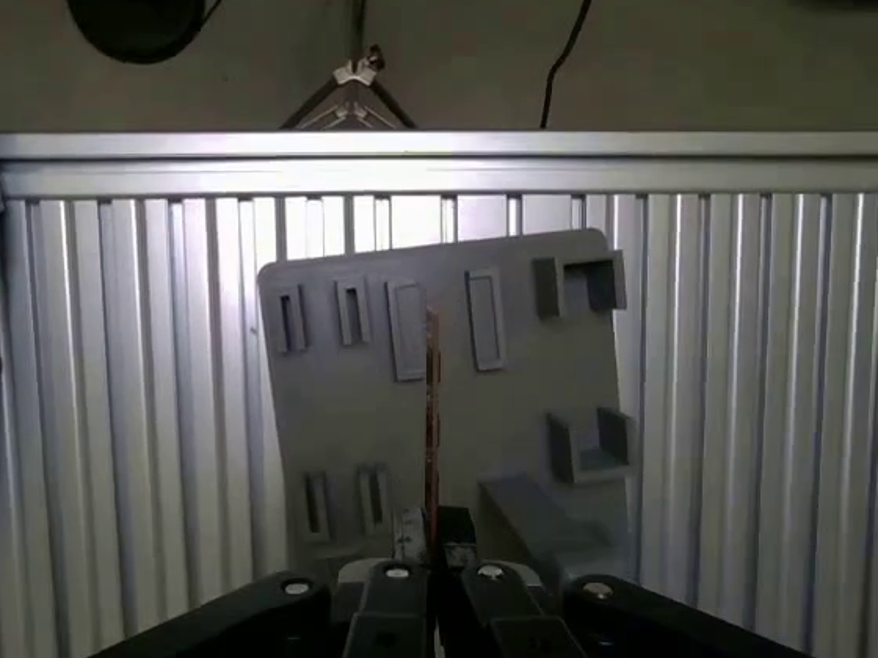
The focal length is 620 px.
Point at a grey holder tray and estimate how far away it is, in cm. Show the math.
Position in the image: (538, 437)
Edges: (278, 426), (616, 402)
Span in the image = √((616 - 278)² + (426 - 402)²) = 339 px
Physical span ≈ 20.2 cm
Distance = focal length × physical span / span in the image = 620 × 20.2 / 339 = 36.9 cm
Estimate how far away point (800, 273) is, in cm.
38.3
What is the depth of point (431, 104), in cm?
113.6
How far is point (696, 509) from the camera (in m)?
0.393
